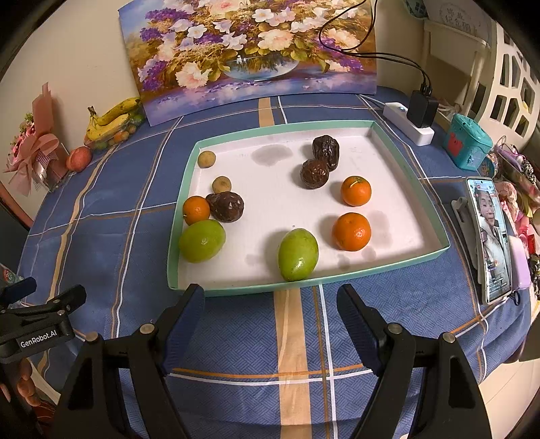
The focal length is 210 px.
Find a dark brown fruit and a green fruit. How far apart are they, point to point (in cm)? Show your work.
Dark brown fruit: pixel (225, 205), depth ~ 21.3 cm
Green fruit: pixel (299, 249), depth ~ 17.0 cm
Difference in the image plane ~ 8.2 cm
Depth difference = 21.3 - 17.0 = 4.3 cm
Distance = sqrt(difference in the image plane**2 + depth difference**2) = sqrt(8.2**2 + 4.3**2) = 9.3 cm
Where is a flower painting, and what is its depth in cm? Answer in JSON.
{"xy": [280, 60], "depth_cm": 33.9}
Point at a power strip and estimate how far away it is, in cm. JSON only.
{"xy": [394, 111], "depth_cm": 30.1}
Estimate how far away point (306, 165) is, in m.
0.230
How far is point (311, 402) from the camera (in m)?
0.130
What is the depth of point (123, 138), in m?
0.410
